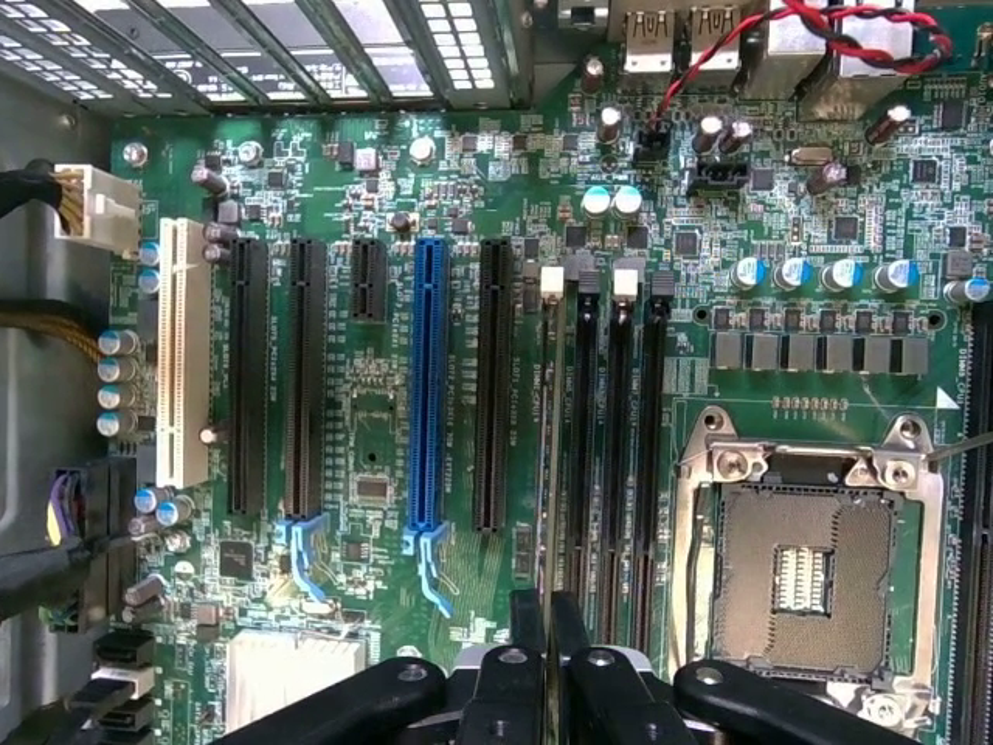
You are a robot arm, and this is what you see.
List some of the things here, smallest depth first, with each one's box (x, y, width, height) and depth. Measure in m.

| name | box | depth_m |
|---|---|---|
| cylindrical capacitor | [943, 278, 48, 28] | 0.170 |
| cylindrical capacitor | [807, 161, 40, 35] | 0.171 |
| cylindrical capacitor | [864, 104, 47, 42] | 0.172 |
| cylindrical capacitor | [874, 259, 45, 34] | 0.172 |
| cylindrical capacitor | [718, 120, 35, 35] | 0.173 |
| cylindrical capacitor | [690, 116, 33, 39] | 0.174 |
| cylindrical capacitor | [821, 259, 42, 33] | 0.174 |
| cylindrical capacitor | [773, 258, 38, 34] | 0.176 |
| cylindrical capacitor | [597, 106, 25, 38] | 0.177 |
| cylindrical capacitor | [729, 258, 37, 32] | 0.178 |
| black expansion slot | [630, 272, 45, 383] | 0.181 |
| cylindrical capacitor | [613, 185, 29, 35] | 0.181 |
| cylindrical capacitor | [582, 186, 29, 33] | 0.182 |
| green computer motherboard | [115, 64, 878, 681] | 0.188 |
| black expansion slot | [473, 239, 41, 293] | 0.190 |
| white expansion slot | [155, 219, 56, 270] | 0.192 |
| cylindrical capacitor | [191, 165, 39, 32] | 0.193 |
| black expansion slot | [284, 237, 43, 283] | 0.195 |
| black expansion slot | [228, 237, 42, 278] | 0.197 |
| cylindrical capacitor | [123, 574, 43, 33] | 0.207 |

